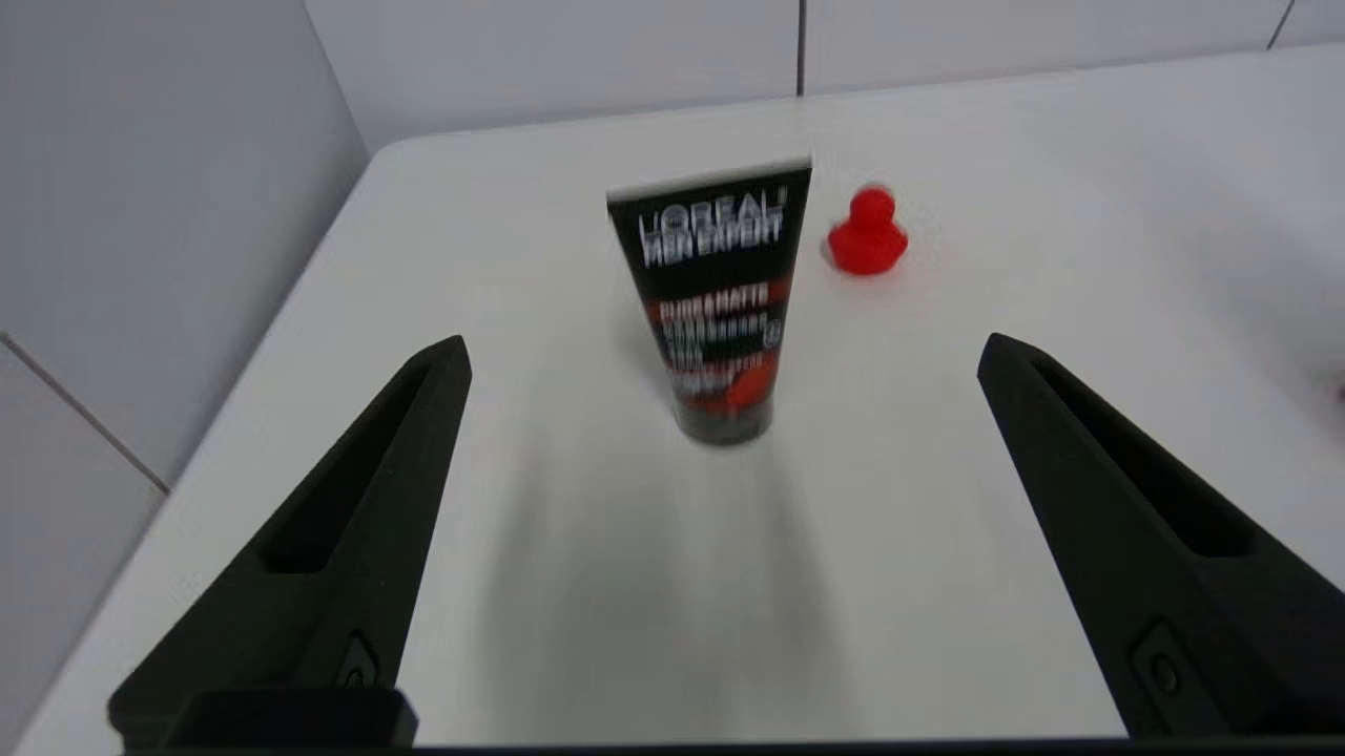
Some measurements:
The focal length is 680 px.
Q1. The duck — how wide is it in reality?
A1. 1.6 inches

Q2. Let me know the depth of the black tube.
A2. 10.7 inches

